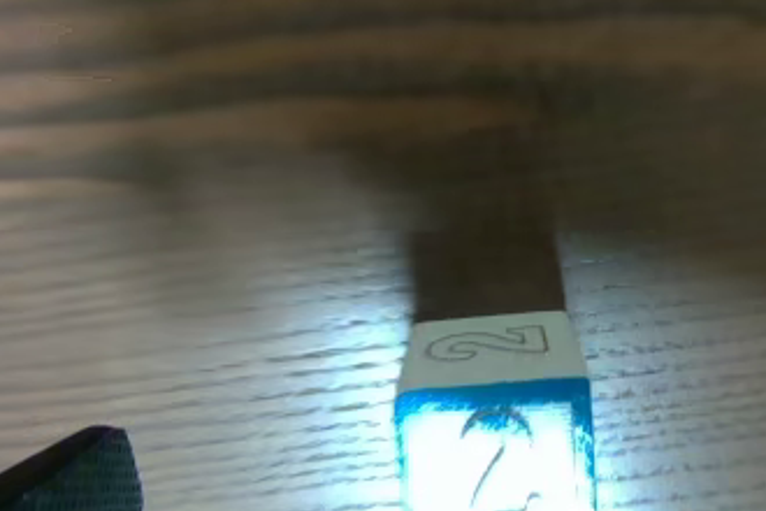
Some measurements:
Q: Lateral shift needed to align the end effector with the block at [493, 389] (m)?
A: right: 0.004 metres
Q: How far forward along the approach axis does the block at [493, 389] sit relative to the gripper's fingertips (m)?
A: approx. 0.017 metres
